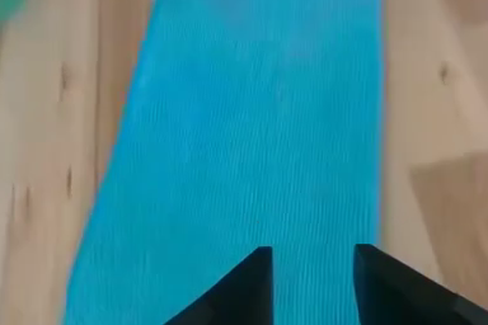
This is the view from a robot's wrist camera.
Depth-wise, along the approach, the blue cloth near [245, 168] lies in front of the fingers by 10.9 cm.
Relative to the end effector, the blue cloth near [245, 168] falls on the left.
